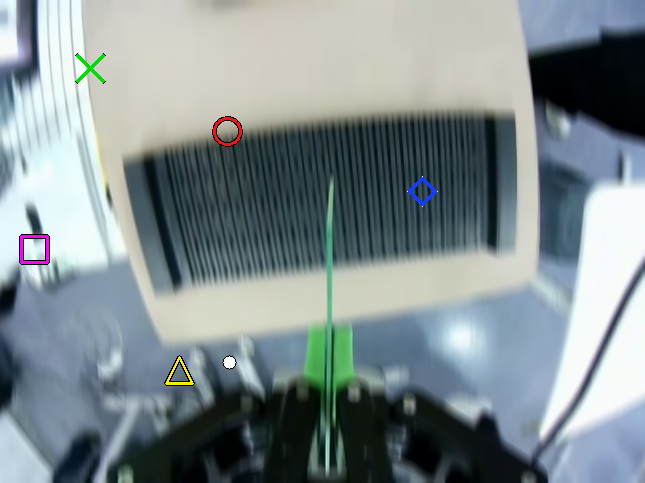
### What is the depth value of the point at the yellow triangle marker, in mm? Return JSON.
{"answer_mm": 1586}

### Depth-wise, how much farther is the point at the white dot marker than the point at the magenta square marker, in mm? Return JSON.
{"answer_mm": 1132}

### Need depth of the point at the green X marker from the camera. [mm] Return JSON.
{"answer_mm": 378}

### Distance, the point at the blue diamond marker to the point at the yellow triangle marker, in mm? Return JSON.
{"answer_mm": 1555}

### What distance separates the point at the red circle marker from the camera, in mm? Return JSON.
{"answer_mm": 421}

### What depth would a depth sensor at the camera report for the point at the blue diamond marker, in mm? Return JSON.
{"answer_mm": 432}

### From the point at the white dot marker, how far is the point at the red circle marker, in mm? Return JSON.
{"answer_mm": 1368}

